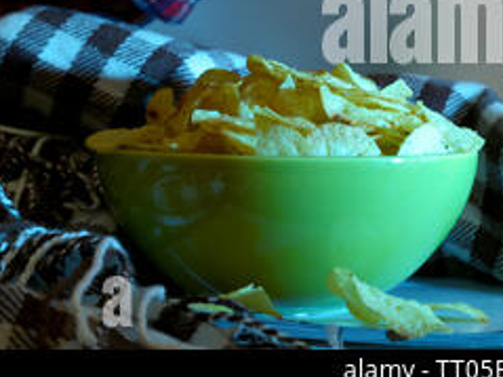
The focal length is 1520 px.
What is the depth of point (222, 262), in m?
0.829
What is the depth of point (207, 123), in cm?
81.7
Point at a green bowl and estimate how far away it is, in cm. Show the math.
Pixel: (283, 215)
Opposite edges: (114, 215), (455, 220)
Size in the image = √((455 − 114)² + (220 − 215)²) = 341 px
Actual size ≈ 18.5 cm
Depth = focal length × actual size ÷ size in the image = 1520 × 18.5 ÷ 341 = 82.5 cm
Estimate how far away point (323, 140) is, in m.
0.819
